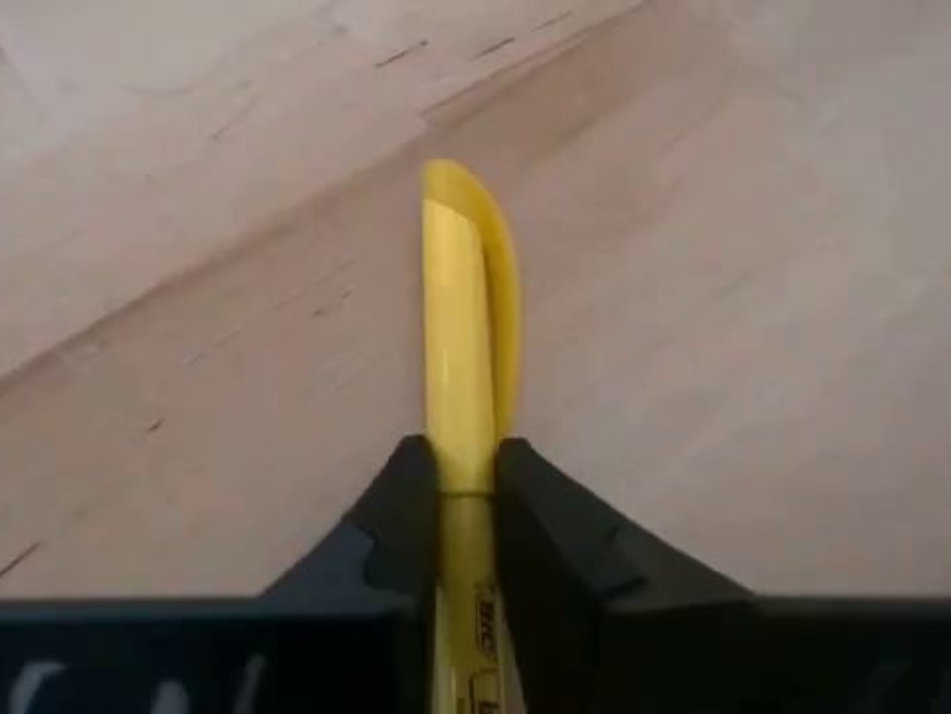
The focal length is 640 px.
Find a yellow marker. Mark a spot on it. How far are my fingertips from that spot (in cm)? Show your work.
Where the fingertips would meet: at (468, 475), depth: about 11.0 cm
Yellow marker: at (468, 248), depth: about 9.9 cm
Forward = object depth - fingertip depth = 9.9 - 11.0 = -1.1 cm
Right of the fingertips: about -0.1 cm
Down from the fingertips: about -3.7 cm
Total distance = sqrt(forward^2 + right^2 + down^2) = sqrt((-1.1)^2 + (-0.1)^2 + (-3.7)^2) = 3.9 cm
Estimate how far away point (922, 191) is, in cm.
10.1
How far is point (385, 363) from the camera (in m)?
0.095
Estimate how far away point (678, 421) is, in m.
0.091
